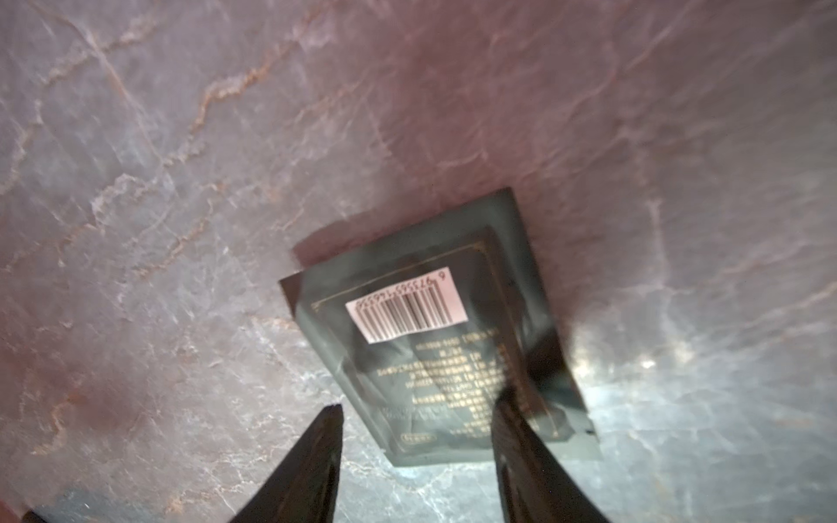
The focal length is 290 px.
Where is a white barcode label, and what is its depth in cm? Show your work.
Pixel: (416, 306)
Endpoints: (397, 283), (413, 332)
Span in the image = sqrt((413 - 397)**2 + (332 - 283)**2) = 52 px
Actual span ~ 1.6 cm
Depth = focal length * actual span / span in the image = 290 * 1.6 / 52 = 8.9 cm
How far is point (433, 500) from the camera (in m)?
0.131
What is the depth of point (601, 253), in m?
0.077
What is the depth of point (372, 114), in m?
0.082
